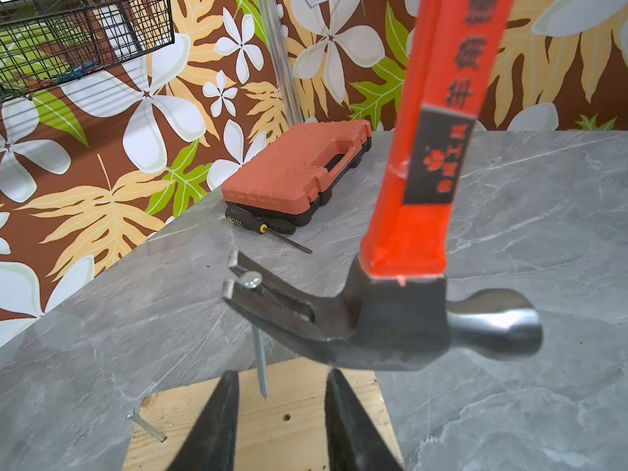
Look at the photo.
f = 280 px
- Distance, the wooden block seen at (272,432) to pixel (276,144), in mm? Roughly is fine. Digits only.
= 492
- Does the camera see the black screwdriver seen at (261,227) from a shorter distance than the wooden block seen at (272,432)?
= nope
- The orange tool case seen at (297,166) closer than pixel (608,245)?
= nope
